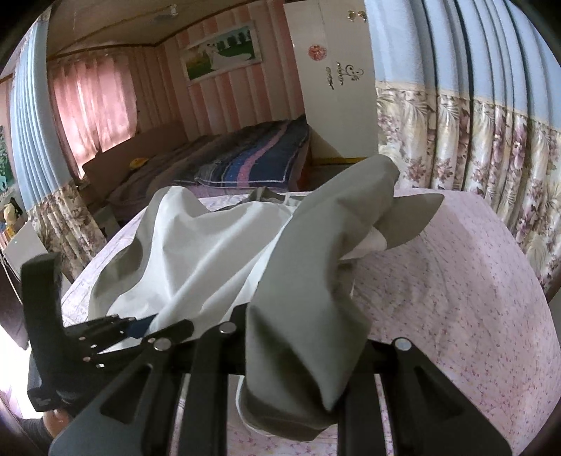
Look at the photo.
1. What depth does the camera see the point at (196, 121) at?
308.1cm
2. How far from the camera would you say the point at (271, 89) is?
259.7cm
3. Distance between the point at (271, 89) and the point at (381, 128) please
280.0cm
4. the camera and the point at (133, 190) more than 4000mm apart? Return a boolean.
false
